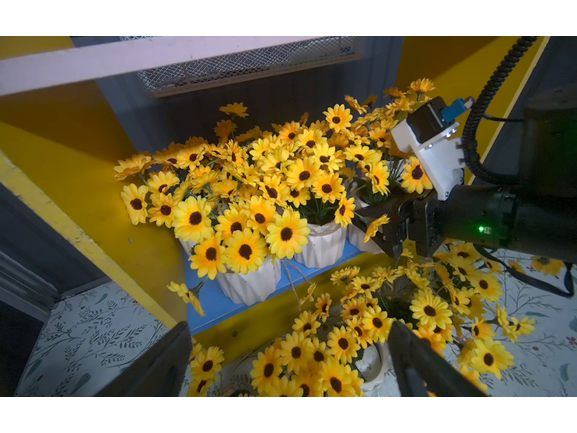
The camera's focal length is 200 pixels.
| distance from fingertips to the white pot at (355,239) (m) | 0.24 |
